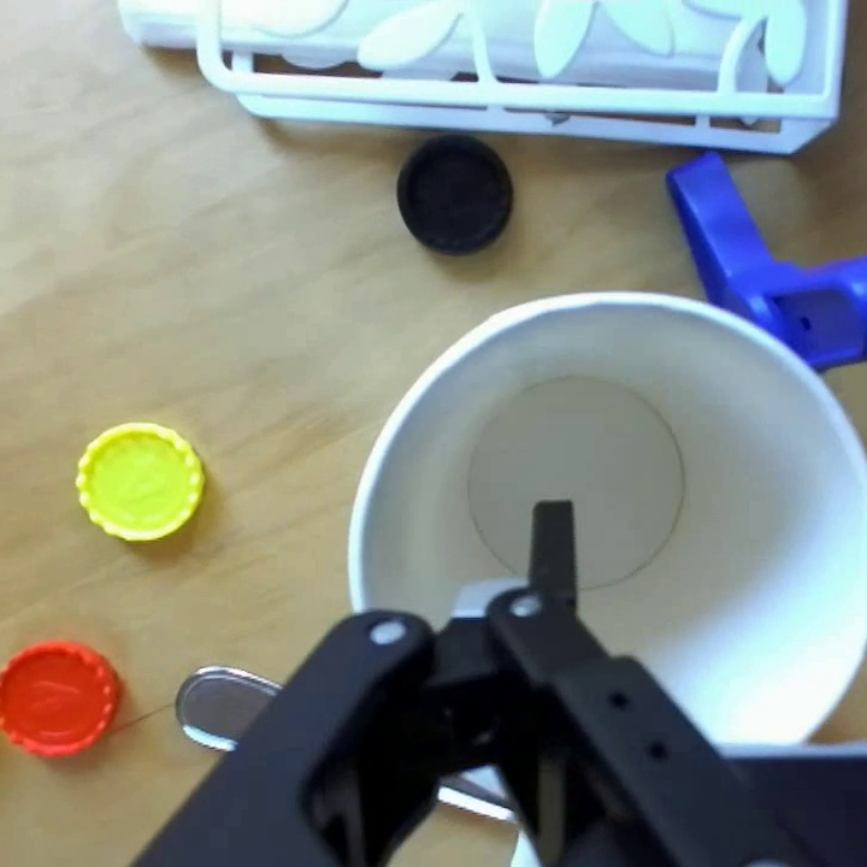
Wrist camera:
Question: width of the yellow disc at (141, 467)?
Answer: 0.033 meters, roughly.

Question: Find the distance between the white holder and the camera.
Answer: Maybe 0.208 meters.

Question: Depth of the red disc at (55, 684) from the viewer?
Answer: 0.244 meters, roughly.

